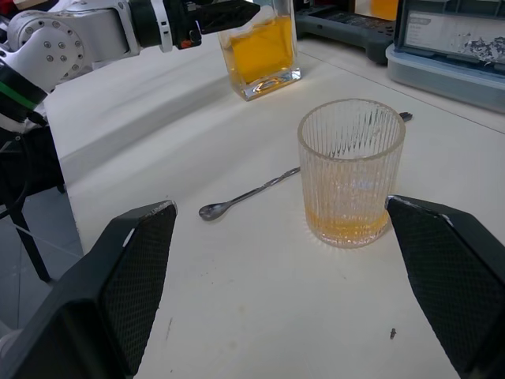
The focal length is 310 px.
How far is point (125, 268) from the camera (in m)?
0.065
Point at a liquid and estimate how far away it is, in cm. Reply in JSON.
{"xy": [256, 54], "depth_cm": 38.9}
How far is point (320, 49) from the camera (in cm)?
49.2
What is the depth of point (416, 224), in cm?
8.6
